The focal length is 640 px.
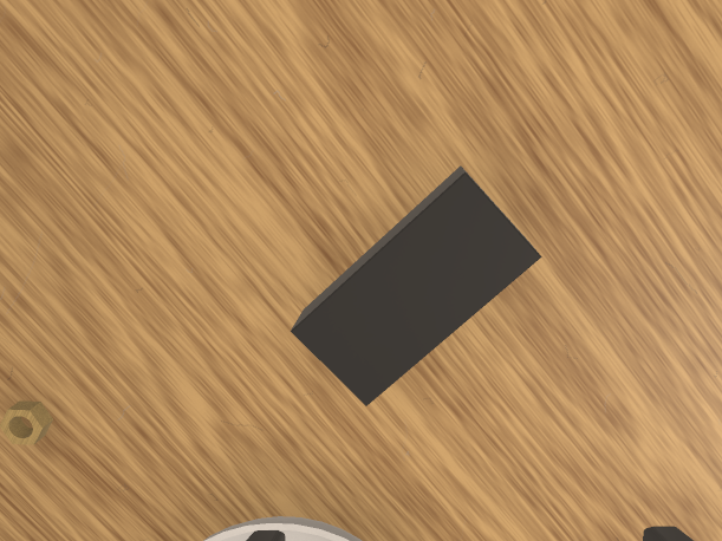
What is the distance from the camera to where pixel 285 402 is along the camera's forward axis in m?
0.273

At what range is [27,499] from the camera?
296 millimetres

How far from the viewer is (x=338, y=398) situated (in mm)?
270

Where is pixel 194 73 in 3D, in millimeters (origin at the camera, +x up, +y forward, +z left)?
(74, 244, 62)

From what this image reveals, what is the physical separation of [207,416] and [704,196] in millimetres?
221

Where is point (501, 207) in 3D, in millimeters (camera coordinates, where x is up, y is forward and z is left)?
(24, 245, -55)

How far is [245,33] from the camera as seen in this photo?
0.238 m

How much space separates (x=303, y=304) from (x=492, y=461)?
106 mm

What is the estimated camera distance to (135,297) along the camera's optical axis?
268 mm

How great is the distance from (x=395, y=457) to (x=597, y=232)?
12.7 centimetres

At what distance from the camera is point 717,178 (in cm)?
23.4

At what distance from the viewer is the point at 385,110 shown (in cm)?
24.0

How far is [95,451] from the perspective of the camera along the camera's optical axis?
0.287 m

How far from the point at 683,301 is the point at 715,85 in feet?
0.272
